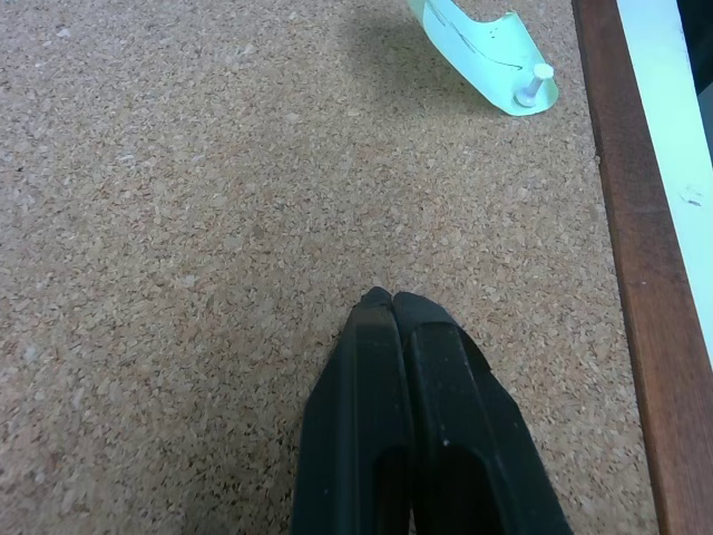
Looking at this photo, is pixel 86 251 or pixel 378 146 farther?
pixel 378 146

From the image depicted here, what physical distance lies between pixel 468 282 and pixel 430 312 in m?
0.027

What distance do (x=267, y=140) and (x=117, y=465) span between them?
0.296 ft

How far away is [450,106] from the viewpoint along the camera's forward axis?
5.62 inches

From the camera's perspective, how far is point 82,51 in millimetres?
141

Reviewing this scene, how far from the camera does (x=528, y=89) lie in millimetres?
141

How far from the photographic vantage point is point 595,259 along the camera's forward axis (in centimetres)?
11.8

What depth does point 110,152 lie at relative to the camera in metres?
0.122

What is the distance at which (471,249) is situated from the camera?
116 millimetres

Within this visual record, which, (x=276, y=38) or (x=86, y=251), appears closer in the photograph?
(x=86, y=251)

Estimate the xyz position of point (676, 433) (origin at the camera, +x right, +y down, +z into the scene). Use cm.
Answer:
(7.0, 3.6, 9.5)

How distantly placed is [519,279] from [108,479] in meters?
0.102

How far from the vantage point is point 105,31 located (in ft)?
0.483

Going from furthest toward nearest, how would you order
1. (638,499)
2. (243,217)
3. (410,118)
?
(410,118) → (243,217) → (638,499)

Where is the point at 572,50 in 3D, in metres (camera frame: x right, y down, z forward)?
(0.082, -0.083, 0.165)

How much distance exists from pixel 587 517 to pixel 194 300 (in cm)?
9.6

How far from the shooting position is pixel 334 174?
0.410ft

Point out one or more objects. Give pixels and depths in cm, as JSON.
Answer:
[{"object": "curled pale green note", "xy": [479, 50], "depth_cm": 15.6}, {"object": "white pushpin", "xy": [534, 83], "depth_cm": 13.7}]
